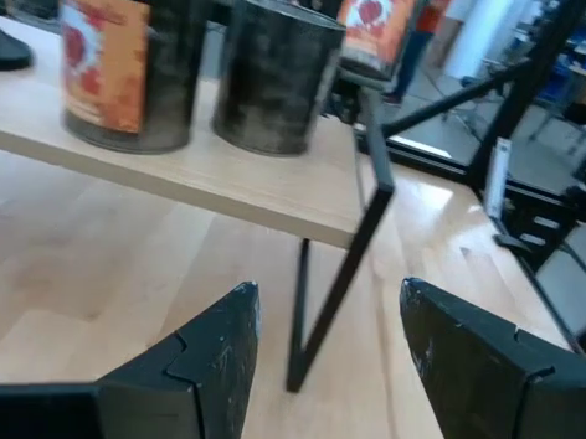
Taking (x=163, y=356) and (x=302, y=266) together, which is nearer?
(x=163, y=356)

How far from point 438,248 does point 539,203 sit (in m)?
0.383

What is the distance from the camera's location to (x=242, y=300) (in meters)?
0.091

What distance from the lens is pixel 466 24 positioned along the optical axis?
187.99 inches

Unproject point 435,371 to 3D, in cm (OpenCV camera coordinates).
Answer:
(3.1, 3.3, 8.6)

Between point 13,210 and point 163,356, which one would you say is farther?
point 13,210

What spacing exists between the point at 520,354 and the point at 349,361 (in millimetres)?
286

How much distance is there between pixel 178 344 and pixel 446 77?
5.707m

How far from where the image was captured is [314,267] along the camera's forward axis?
429 millimetres

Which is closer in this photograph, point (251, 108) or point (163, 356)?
point (163, 356)

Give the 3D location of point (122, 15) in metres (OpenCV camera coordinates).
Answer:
(-0.080, -0.095, 0.187)

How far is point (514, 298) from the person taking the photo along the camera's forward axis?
491 millimetres

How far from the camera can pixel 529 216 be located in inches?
31.46

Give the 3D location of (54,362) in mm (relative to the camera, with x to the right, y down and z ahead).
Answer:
(-158, 95, 261)

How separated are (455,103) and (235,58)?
22.43 inches

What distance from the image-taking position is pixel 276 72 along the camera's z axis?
0.245m

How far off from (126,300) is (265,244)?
0.161 m

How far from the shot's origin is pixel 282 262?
421mm

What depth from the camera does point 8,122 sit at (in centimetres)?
21.4

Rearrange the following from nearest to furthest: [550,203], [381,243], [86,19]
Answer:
1. [86,19]
2. [381,243]
3. [550,203]

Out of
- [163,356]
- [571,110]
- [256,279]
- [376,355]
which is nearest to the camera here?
[163,356]

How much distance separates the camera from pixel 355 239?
21.9cm

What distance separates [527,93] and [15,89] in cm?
73.3
